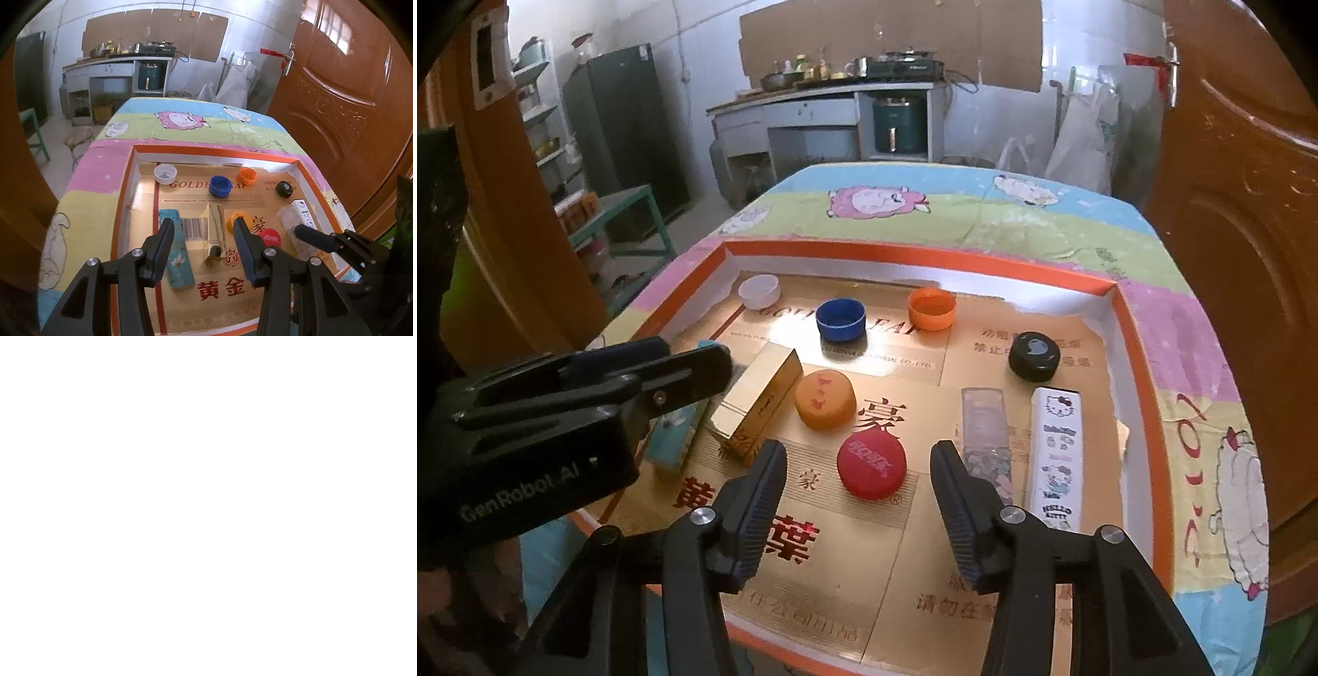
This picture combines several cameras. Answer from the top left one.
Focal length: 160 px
| farthest of the shiny gold rectangular box near (216, 227) and point (179, 190) | point (179, 190) |
| farthest of point (253, 95) and point (206, 187) | point (253, 95) |
| farthest of point (235, 196) and point (323, 119) | point (323, 119) |
| farthest of point (199, 74) and point (99, 159) | point (199, 74) |
